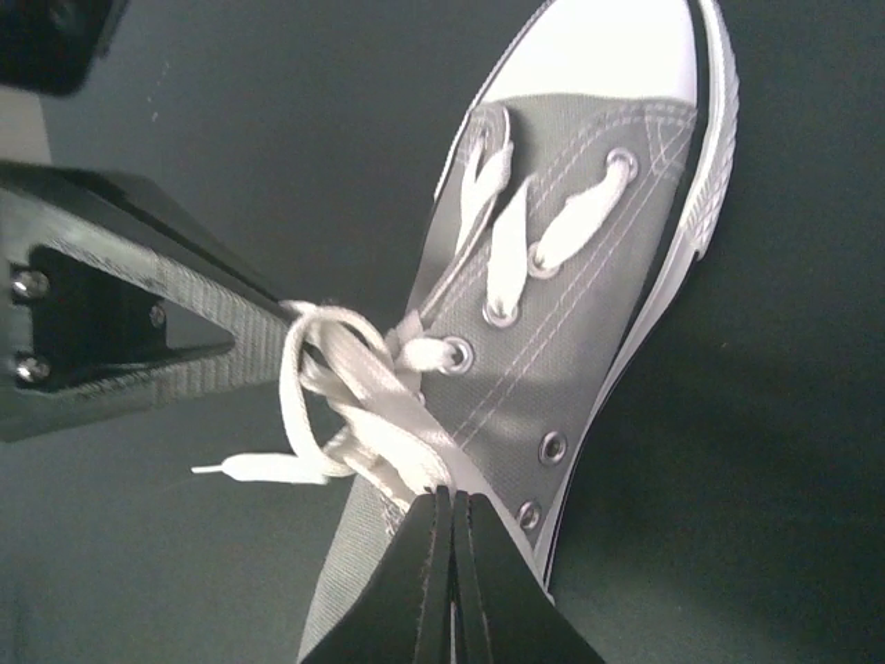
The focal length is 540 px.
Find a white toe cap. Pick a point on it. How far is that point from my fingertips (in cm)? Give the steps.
Where the fingertips would meet: pixel (452, 522), depth ≈ 9.6 cm
White toe cap: pixel (625, 49), depth ≈ 15.1 cm
Ahead = object depth − fingertip depth = 15.1 − 9.6 = 5.5 cm
Right of the fingertips ≈ 5.0 cm
Down from the fingertips ≈ -11.3 cm
Total distance = √(ahead² + right² + down²) = √(5.5² + 5.0² + (-11.3)²) = 13.5 cm
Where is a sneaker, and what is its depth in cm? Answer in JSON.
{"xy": [582, 187], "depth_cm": 13.6}
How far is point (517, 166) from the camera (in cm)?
15.1
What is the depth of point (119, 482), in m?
0.263
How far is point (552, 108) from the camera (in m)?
0.154
